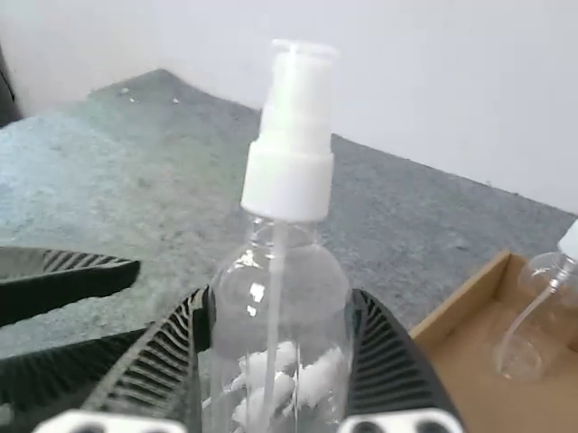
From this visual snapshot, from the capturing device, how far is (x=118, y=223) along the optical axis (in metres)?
0.464

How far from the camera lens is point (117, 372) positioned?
8.5 centimetres

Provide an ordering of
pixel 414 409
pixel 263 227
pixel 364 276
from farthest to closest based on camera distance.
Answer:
pixel 364 276
pixel 263 227
pixel 414 409

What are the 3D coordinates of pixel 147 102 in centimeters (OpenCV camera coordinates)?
(-25.1, -19.4, 68.7)

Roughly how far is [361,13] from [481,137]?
0.226m

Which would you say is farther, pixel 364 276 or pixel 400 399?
pixel 364 276

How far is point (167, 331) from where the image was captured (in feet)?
0.335

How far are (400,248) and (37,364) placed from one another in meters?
0.364

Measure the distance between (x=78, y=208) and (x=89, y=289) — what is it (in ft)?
1.220

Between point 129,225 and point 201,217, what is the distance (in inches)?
3.21

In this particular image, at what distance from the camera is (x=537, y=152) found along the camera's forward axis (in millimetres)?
504

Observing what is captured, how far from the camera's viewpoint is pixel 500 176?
54.5cm

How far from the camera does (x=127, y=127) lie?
2.078ft

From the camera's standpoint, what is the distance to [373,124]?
0.619m

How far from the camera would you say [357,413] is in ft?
0.270

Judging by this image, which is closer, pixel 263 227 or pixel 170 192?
pixel 263 227

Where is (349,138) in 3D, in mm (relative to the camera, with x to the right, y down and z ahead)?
(85, -126, 648)

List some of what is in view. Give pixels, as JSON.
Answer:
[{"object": "clear bottle", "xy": [282, 289]}]
